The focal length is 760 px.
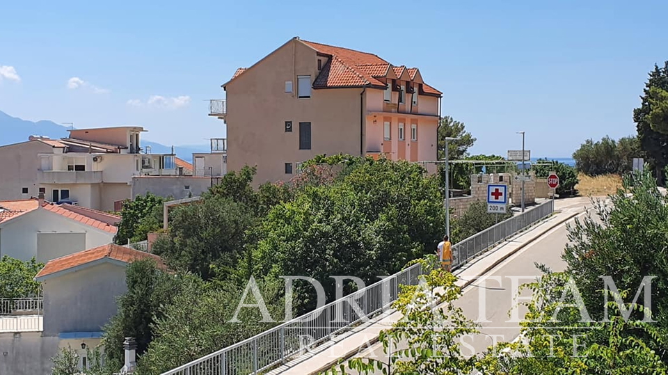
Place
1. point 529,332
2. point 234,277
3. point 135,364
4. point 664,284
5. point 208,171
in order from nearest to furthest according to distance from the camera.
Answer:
point 529,332, point 664,284, point 135,364, point 234,277, point 208,171

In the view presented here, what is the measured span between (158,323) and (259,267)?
5.02 metres

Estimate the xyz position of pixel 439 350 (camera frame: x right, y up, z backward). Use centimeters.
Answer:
(120, -185, -869)

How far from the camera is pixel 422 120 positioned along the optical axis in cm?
5359

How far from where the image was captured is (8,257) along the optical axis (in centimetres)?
3775

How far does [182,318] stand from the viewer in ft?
63.3

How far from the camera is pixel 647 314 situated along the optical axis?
8.93 m

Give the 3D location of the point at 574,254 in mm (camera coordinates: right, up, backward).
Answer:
(3729, -1036, -11867)

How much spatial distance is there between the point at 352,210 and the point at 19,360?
40.0ft

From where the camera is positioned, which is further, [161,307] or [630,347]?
[161,307]

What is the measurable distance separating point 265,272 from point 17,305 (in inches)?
457

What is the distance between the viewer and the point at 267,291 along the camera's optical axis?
20.0 m

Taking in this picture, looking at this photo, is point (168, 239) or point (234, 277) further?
point (168, 239)

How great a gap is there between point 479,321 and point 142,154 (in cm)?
6272

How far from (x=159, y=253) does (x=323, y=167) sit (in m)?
9.88

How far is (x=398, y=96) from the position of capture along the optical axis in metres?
50.0

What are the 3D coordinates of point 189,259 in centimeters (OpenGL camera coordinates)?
(-605, -303, -3203)

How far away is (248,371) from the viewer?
14781 mm

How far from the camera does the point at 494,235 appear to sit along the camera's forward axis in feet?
98.4

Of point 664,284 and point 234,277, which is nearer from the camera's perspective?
point 664,284

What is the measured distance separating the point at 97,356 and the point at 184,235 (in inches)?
488

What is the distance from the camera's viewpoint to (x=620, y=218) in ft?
36.0

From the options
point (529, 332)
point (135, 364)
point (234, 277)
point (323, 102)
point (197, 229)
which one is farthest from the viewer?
point (323, 102)
